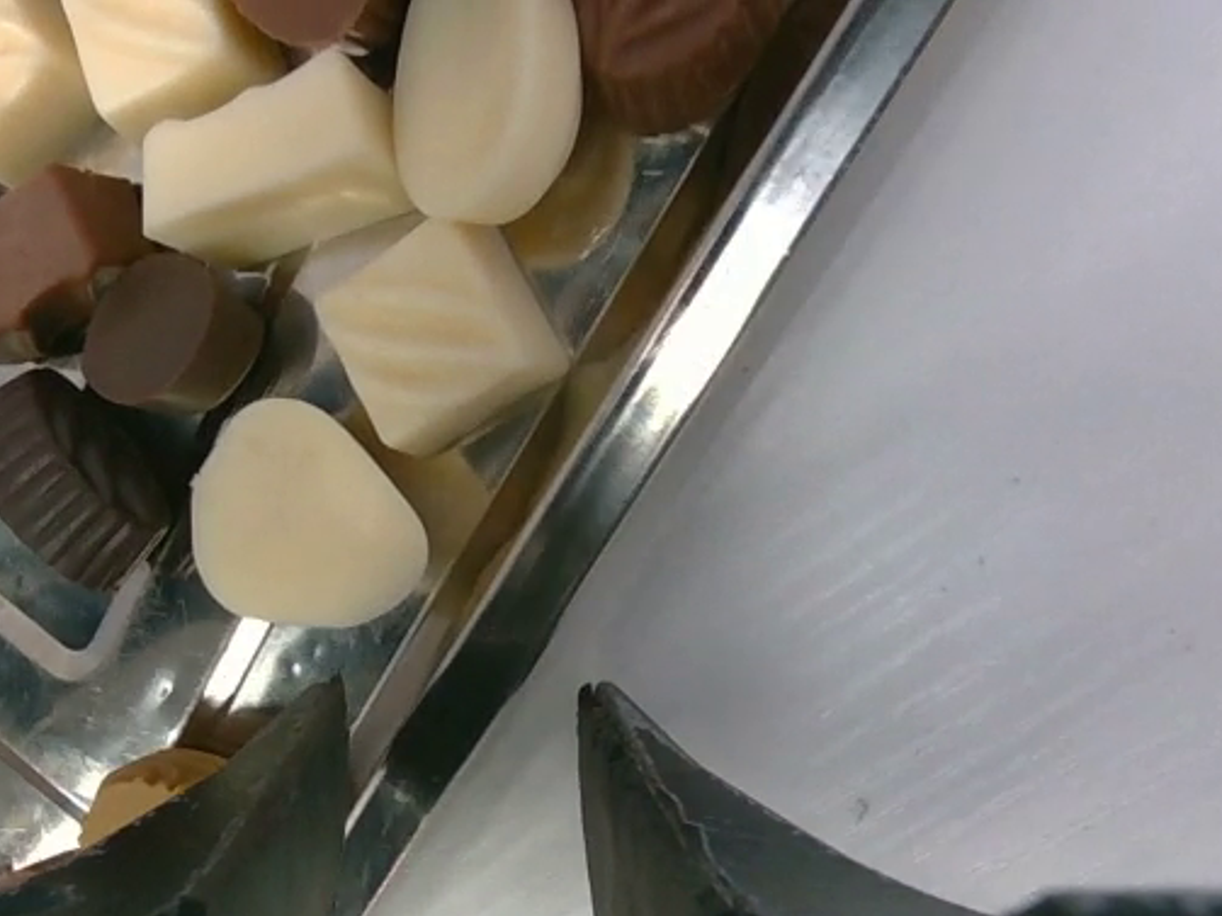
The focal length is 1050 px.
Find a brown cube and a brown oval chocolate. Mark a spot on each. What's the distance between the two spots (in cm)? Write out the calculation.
Brown cube: at (1, 295), depth ≈ 15.2 cm
Brown oval chocolate: at (171, 348), depth ≈ 15.0 cm
Offset in the image plane ≈ 2.7 cm
Depth offset = 15.2 - 15.0 = 0.2 cm
Straight-line distance = √(offset in the image plane² + depth offset²) = √(2.7² + 0.2²) = 2.7 cm
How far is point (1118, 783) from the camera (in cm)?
13.1
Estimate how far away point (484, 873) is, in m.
0.16
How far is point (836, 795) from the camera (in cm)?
14.3
